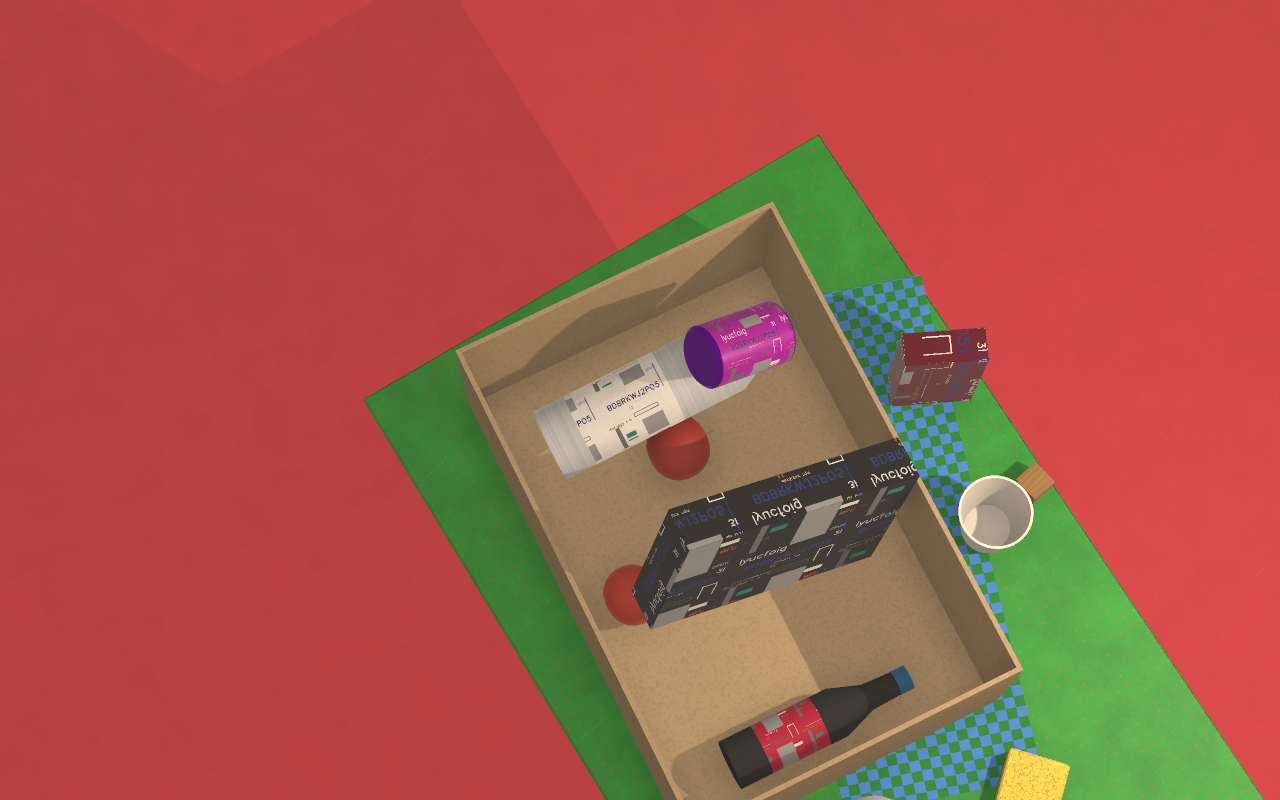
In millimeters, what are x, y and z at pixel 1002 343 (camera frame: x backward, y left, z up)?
(-3891, -531, 83)

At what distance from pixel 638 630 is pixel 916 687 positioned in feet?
1.087

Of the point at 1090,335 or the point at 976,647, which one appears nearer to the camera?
the point at 976,647

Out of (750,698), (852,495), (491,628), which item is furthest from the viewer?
(491,628)

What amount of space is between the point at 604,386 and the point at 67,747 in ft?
3.732

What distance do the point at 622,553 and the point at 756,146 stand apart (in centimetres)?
101.7

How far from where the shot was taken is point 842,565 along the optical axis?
3.076 meters

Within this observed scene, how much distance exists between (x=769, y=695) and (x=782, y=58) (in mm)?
1251

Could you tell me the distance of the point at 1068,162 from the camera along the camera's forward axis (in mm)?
3964

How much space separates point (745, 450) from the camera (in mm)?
3178

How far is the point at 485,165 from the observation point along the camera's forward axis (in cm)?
396.4

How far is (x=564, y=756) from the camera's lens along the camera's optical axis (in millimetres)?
3735

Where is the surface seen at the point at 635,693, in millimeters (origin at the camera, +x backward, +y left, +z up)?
(-3102, 5, -342)

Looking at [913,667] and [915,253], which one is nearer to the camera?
[913,667]

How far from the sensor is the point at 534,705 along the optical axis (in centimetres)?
375.4

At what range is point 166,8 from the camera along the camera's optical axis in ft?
13.221

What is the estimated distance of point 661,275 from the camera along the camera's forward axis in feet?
10.082

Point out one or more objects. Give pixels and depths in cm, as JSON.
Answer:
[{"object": "box", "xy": [937, 366], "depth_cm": 303.5}, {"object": "block", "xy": [1035, 482], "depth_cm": 313.7}]
